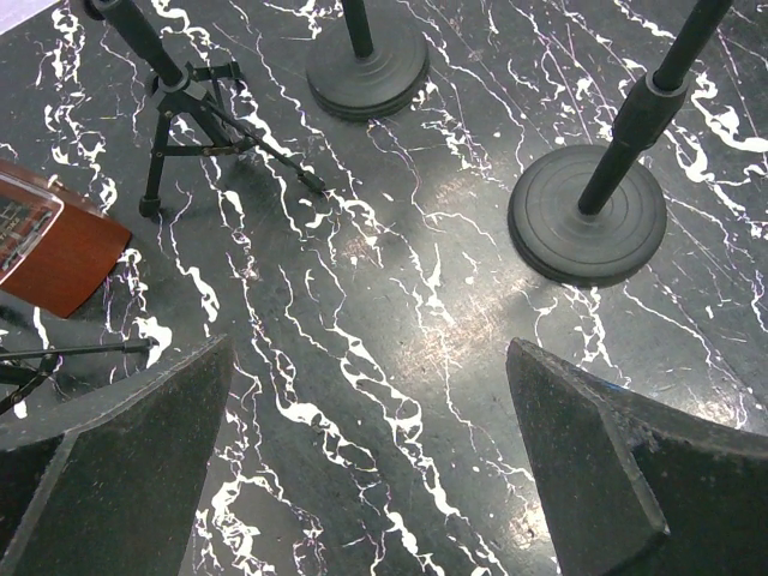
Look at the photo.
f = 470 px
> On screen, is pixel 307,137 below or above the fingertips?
above
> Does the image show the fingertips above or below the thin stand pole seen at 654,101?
below
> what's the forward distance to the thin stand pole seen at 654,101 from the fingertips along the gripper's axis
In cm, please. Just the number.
12.4
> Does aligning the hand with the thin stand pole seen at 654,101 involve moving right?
yes
